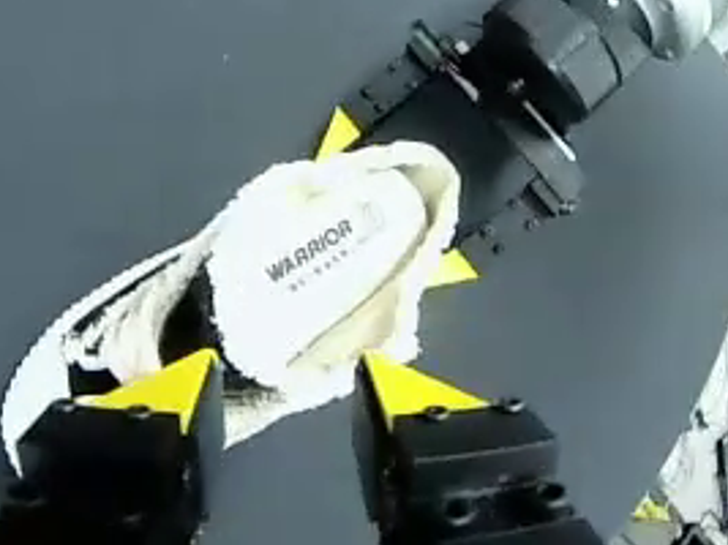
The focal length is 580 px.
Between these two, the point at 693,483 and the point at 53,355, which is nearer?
the point at 53,355

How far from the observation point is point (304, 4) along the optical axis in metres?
0.347

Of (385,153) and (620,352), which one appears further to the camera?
(620,352)

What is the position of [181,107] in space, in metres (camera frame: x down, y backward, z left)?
(-0.092, -0.306, 0.104)

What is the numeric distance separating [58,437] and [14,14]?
0.313 metres

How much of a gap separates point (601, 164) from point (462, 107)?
0.488 feet

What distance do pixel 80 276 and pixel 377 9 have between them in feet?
0.854

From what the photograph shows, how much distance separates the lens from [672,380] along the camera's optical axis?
0.392 metres

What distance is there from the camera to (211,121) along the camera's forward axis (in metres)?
0.311

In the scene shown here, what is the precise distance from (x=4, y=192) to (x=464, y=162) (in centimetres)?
26.3

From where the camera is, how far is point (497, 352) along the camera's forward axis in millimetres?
345

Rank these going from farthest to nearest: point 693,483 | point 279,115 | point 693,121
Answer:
point 693,483 → point 693,121 → point 279,115

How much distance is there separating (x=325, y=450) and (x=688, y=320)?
0.302m

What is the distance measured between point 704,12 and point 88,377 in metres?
0.347

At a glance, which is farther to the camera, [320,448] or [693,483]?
[693,483]

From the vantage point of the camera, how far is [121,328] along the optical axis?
0.208m

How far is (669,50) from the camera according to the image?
0.868 ft

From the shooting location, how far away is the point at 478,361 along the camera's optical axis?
33.9cm

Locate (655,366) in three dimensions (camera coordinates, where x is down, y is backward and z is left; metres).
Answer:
(0.079, -0.389, -0.217)

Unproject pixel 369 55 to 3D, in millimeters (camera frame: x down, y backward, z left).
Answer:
(-140, -356, -5)

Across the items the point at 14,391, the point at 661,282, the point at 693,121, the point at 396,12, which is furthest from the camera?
the point at 693,121

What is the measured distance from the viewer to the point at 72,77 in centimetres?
28.7

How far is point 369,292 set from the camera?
0.979ft
